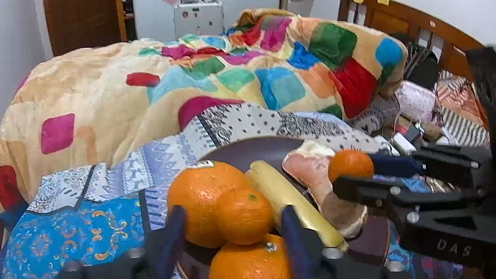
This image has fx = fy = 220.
> how wide the small orange at <244, 217> is in meters? Number only. (Use "null" if it's out of view.)
0.031
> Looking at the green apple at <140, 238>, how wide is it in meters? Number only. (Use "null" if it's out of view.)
null
